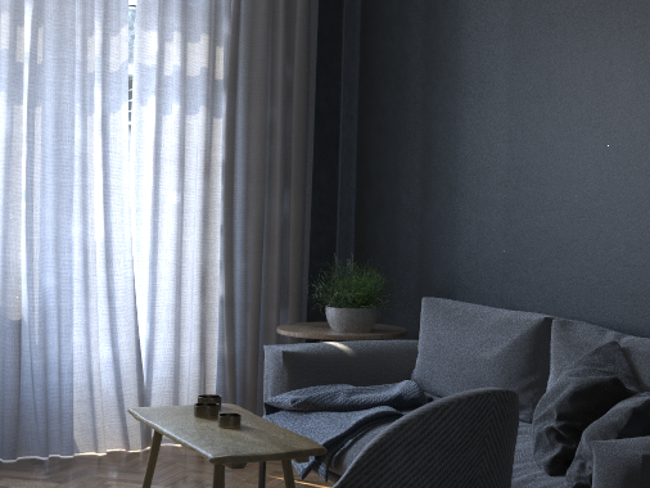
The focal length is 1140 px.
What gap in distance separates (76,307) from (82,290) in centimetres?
8

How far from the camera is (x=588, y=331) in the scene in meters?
3.83

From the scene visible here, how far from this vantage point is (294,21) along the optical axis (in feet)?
19.0

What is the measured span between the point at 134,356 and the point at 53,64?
1394 millimetres

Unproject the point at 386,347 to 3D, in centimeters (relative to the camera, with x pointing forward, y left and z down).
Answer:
(479, -26, 43)

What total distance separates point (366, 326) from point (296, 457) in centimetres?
220

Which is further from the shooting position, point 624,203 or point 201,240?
point 201,240

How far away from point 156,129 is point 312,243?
1.10 m

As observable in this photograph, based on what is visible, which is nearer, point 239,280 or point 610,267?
point 610,267

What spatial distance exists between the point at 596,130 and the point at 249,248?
2.11m

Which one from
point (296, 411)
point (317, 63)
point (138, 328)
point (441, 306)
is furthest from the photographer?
point (317, 63)

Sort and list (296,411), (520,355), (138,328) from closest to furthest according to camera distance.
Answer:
(520,355) < (296,411) < (138,328)

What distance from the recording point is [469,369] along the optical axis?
4245 mm

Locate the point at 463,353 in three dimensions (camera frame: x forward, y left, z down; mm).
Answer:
(4296, -523, 415)

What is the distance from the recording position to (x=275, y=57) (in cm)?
574

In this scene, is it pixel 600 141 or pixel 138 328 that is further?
pixel 138 328

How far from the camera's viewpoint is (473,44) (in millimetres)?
4970

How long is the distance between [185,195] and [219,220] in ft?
0.67

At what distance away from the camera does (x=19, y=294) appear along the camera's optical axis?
5223 millimetres

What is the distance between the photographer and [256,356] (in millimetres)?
5734

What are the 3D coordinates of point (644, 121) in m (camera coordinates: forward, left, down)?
(3.96, -1.14, -0.44)

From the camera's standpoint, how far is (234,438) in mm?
3047

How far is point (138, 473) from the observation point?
502 centimetres
